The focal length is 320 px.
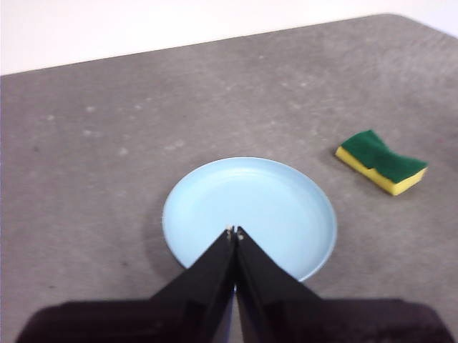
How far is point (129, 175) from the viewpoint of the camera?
46.4 cm

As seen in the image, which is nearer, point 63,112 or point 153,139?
point 153,139

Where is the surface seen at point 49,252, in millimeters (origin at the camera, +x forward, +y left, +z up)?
(367, 208, -90)

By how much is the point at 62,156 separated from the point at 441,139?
0.607m

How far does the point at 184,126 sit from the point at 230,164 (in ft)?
0.476

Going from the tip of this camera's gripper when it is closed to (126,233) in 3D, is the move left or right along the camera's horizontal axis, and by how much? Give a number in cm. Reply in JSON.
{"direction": "left", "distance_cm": 12.9}

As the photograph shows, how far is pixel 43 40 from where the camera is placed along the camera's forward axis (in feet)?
2.130

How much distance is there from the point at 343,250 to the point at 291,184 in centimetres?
10.7

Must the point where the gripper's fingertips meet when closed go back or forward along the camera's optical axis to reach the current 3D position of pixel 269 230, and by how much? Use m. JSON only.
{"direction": "forward", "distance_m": 0.261}

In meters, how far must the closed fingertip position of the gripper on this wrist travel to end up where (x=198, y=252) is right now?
0.250

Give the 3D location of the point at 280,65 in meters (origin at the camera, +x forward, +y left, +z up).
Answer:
(0.735, -0.105, 0.242)

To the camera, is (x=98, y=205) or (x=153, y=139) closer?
(x=98, y=205)

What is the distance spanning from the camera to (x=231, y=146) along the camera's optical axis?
0.518 m

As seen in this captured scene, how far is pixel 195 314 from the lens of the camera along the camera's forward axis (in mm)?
63

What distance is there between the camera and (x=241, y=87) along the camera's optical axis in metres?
0.656

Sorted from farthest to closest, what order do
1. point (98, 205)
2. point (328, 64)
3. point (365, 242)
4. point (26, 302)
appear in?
point (328, 64)
point (98, 205)
point (365, 242)
point (26, 302)

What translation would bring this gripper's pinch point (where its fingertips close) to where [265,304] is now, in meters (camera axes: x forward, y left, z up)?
(-0.061, -0.007, -0.002)

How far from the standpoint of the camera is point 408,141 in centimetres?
54.5

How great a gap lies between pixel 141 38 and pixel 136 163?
388mm

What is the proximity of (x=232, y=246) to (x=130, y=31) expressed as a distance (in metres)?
0.724

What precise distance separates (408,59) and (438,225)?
52.2cm

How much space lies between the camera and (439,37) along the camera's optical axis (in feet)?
2.934

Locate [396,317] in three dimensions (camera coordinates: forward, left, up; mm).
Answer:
(53, -26, -24)

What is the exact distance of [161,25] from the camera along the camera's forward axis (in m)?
0.736

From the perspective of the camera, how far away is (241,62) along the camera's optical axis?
0.737 metres

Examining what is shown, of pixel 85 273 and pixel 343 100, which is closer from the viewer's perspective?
pixel 85 273

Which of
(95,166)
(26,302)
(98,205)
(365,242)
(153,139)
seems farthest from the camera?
(153,139)
